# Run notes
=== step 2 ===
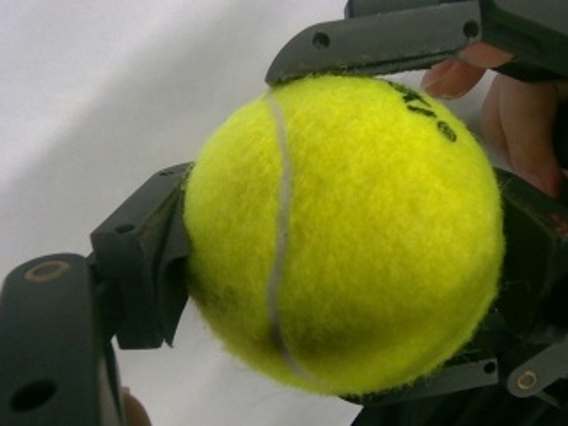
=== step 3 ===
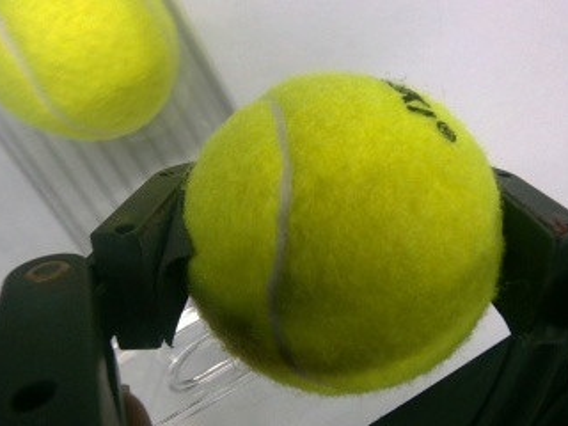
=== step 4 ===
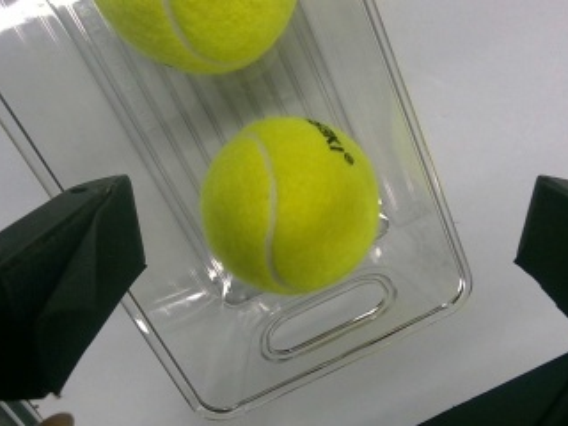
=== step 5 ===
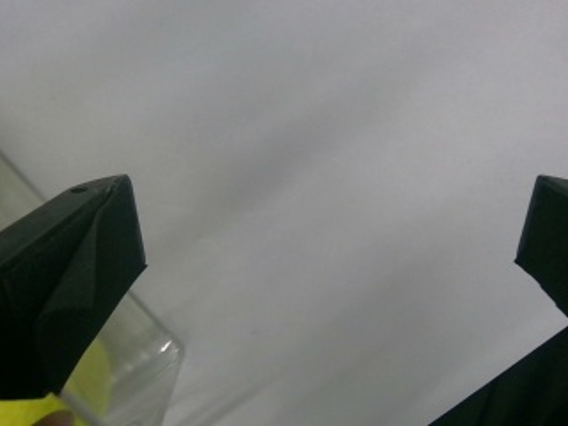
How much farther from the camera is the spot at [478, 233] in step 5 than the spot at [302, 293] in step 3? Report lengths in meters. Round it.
0.13 m.
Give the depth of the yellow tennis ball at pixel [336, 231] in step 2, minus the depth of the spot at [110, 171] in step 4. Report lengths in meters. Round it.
-0.11 m.
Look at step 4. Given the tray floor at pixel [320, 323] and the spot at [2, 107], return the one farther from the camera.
The tray floor at pixel [320, 323].
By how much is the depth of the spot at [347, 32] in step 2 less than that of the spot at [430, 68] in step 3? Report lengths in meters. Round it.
0.13 m.
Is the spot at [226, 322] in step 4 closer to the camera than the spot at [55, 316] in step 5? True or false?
False.
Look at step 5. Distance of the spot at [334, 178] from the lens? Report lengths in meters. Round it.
0.19 m.
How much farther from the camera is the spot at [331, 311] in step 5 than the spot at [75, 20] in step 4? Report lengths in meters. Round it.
0.04 m.
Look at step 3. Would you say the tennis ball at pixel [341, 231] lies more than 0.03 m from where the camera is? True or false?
True.
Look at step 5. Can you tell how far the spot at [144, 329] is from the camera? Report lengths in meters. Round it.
0.20 m.
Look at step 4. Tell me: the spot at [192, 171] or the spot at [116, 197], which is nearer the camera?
The spot at [116, 197].
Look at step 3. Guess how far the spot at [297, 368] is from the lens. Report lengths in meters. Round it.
0.07 m.
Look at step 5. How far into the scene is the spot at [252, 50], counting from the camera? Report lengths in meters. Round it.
0.17 m.
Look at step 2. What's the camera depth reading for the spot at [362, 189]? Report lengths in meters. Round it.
0.06 m.
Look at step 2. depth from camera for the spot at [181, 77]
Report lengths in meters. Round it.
0.15 m.
